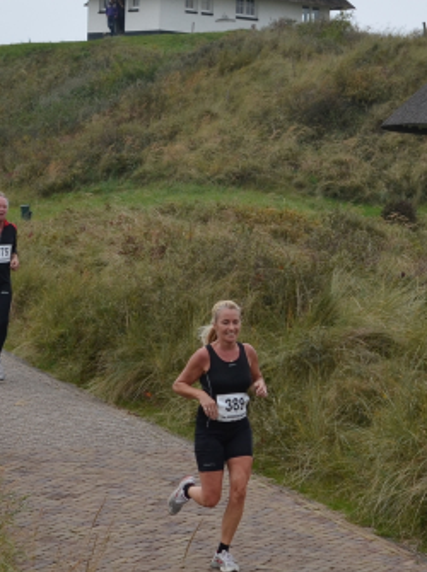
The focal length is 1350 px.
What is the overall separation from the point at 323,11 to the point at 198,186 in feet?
141

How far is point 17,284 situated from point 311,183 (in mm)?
16878

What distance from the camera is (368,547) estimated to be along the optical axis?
957 centimetres

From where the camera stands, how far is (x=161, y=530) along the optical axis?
9474mm

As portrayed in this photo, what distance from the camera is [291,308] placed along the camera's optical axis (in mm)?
14284

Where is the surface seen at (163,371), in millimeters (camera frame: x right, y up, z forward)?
(-544, -923, 14554)

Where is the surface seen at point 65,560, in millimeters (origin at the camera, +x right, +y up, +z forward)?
(-922, -1719, 8296)

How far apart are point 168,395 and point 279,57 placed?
115 ft

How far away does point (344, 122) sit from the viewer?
40.9m

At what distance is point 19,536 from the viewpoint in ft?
28.7

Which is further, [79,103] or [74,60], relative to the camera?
[74,60]

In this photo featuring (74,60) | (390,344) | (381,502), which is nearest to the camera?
(381,502)

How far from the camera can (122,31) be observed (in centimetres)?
6960

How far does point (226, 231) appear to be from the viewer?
1852 cm

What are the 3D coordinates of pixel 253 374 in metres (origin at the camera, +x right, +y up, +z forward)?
(0.27, -0.59, 9.03)

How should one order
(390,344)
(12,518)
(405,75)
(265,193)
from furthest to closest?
(405,75) > (265,193) > (390,344) > (12,518)

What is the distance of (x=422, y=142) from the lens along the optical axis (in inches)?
1525

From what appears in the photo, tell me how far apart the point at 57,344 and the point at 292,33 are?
120 ft

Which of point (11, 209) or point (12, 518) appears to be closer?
point (12, 518)

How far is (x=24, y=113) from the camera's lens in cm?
5430

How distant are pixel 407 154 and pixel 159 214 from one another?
1530 cm

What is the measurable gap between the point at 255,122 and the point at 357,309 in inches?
1128

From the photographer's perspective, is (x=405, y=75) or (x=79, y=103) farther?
(x=79, y=103)
